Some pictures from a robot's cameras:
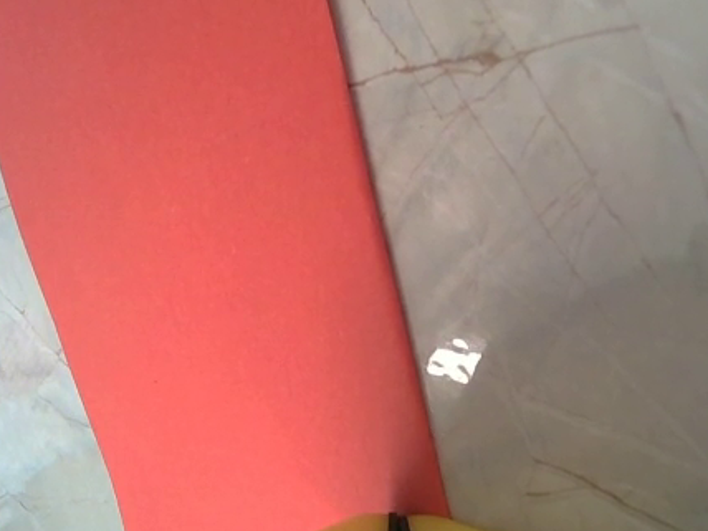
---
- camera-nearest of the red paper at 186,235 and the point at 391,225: point at 391,225
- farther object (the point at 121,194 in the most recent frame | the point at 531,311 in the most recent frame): point at 121,194 in the most recent frame
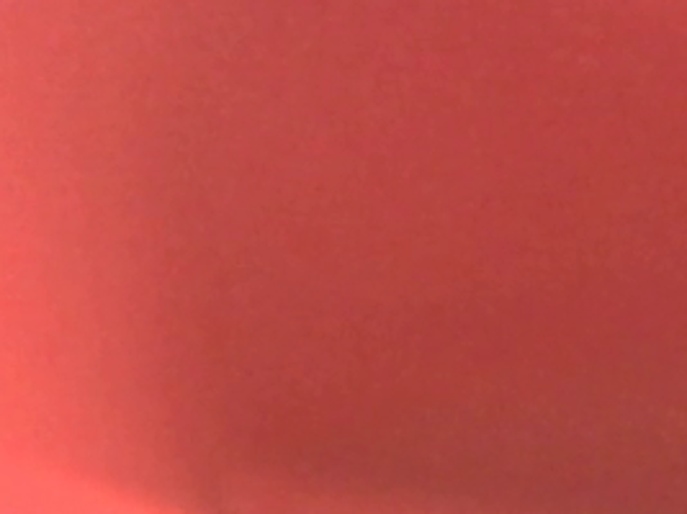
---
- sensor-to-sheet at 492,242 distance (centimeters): 7.9
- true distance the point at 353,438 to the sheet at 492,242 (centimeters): 2.5
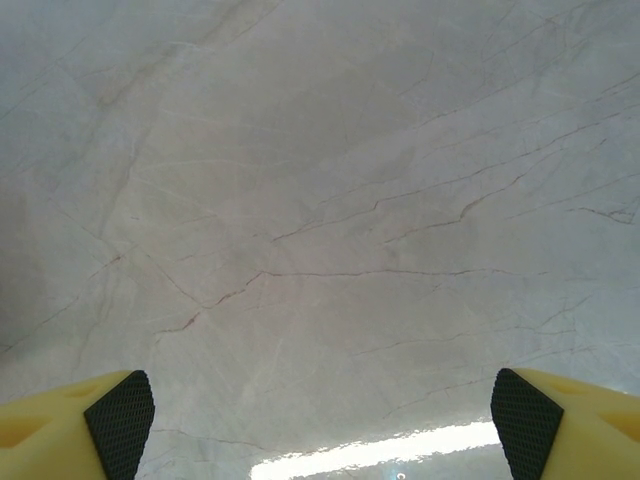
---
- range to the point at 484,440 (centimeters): 15.5
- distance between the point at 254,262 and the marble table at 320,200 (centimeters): 4.2
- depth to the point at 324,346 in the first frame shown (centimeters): 8.8
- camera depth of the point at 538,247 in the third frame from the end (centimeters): 6.5
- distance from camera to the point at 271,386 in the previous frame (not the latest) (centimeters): 9.4
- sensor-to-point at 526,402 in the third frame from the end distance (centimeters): 7.1
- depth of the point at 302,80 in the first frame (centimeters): 7.8
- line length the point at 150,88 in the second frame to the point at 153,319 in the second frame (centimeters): 2.2
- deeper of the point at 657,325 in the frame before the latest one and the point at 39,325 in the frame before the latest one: point at 39,325 in the frame before the latest one
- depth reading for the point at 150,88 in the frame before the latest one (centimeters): 8.7
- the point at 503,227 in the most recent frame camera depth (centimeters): 15.3
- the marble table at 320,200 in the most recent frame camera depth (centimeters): 17.4
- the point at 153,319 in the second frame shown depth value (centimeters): 9.7
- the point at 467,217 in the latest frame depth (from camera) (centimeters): 15.6
